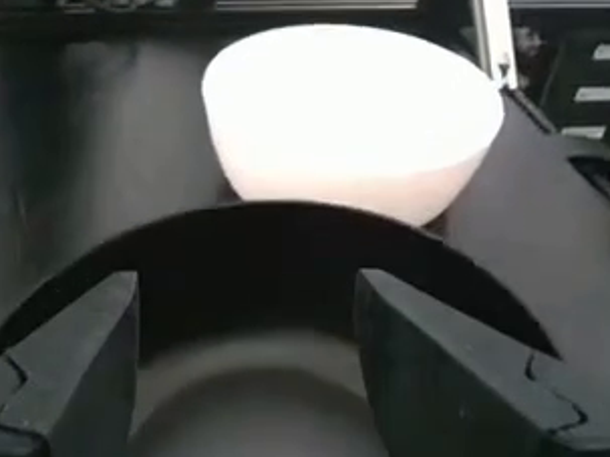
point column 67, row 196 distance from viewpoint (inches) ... 14
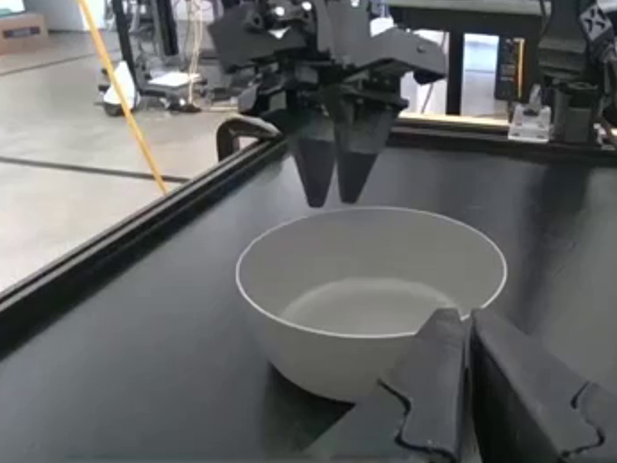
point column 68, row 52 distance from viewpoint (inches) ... 256
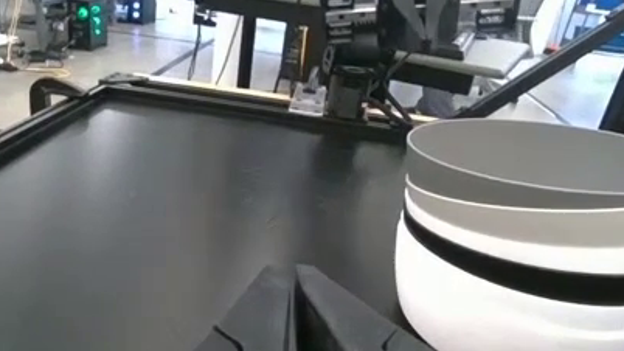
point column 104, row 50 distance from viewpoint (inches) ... 198
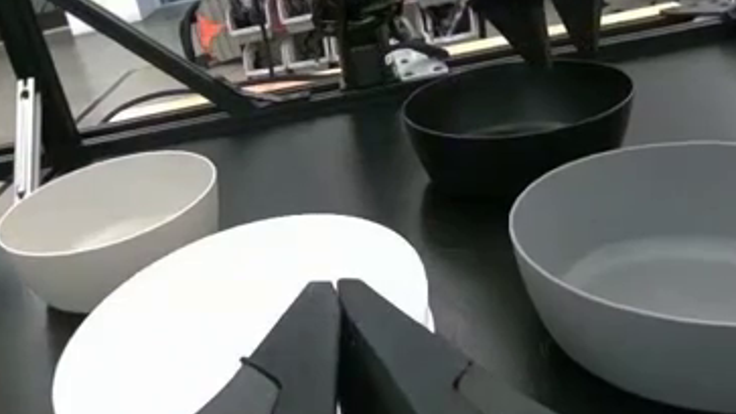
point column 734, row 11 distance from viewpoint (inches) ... 27
